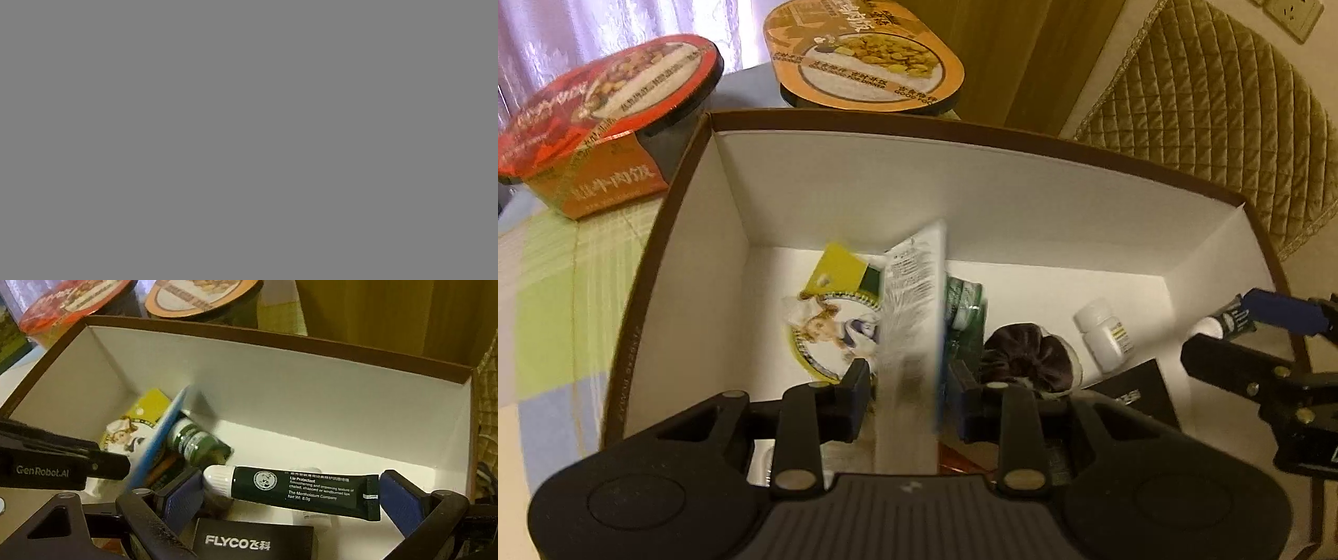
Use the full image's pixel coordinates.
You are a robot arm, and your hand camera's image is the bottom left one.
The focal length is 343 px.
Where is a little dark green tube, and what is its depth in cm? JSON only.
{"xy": [306, 491], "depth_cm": 13.2}
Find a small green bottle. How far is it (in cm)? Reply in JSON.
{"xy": [194, 440], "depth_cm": 27.1}
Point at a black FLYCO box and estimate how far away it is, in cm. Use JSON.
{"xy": [258, 543], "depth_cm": 19.7}
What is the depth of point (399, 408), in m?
0.219
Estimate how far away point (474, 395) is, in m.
0.170
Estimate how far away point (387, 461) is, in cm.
26.9
